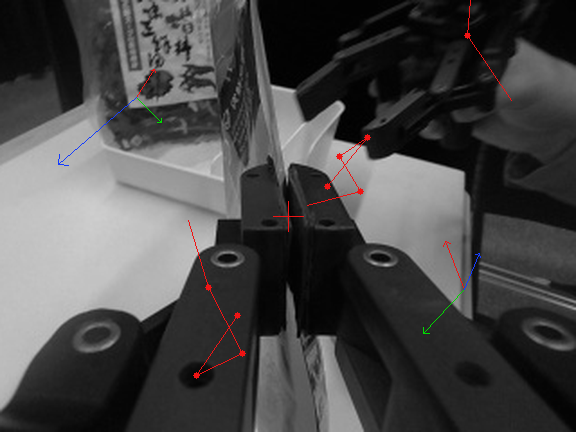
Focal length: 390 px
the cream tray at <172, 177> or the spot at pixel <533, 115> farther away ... the cream tray at <172, 177>
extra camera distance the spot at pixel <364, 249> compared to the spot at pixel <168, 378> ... 3.0 cm
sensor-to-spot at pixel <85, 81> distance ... 36.2 cm
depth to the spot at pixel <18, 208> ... 37.6 cm
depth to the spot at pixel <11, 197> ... 38.7 cm
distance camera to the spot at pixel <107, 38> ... 34.0 cm
